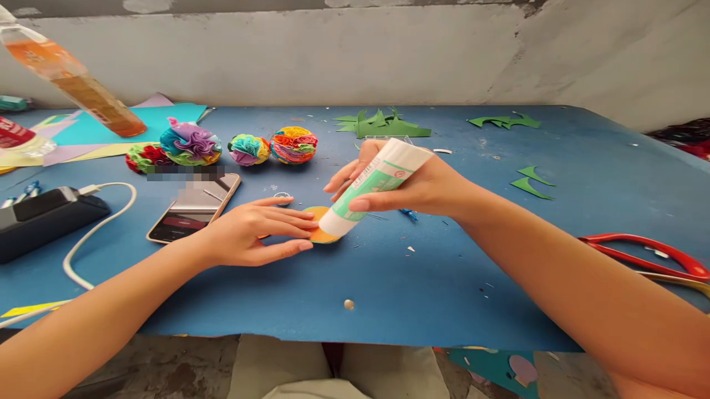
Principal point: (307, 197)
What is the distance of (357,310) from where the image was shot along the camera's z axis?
0.613ft

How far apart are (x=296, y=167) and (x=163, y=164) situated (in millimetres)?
241

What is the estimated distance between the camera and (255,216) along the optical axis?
16.5 cm

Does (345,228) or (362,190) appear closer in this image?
(362,190)

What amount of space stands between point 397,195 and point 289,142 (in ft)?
0.68

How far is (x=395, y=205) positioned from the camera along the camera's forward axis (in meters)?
0.12

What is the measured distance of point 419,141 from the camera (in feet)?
1.20

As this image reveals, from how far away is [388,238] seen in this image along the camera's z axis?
23.3 centimetres

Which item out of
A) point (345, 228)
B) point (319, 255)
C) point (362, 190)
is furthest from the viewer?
point (319, 255)

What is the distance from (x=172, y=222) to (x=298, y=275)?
0.654 ft

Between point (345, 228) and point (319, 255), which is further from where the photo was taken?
point (319, 255)

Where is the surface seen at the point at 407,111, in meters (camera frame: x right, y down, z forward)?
(0.258, -0.293, 0.451)

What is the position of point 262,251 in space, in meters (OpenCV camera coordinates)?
(-0.041, 0.064, 0.162)

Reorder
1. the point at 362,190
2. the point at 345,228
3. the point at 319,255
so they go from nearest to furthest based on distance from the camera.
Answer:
the point at 362,190
the point at 345,228
the point at 319,255

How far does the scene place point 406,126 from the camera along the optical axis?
371 millimetres

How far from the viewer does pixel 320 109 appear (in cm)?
45.8

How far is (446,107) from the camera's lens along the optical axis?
468 mm

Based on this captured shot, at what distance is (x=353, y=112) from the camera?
44.1 cm

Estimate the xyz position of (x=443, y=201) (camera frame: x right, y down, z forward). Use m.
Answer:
(0.097, 0.003, 0.124)

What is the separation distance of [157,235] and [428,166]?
32.4cm

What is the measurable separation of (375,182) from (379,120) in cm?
35.1
